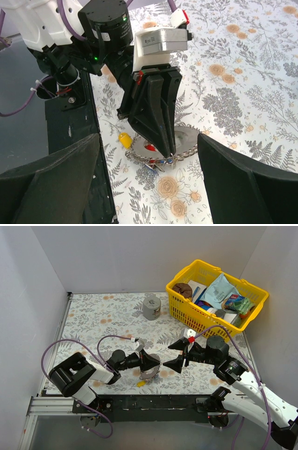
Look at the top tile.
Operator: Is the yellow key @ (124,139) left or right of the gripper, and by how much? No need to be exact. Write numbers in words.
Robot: two inches to the left
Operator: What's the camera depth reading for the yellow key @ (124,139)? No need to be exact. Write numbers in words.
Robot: sixteen inches
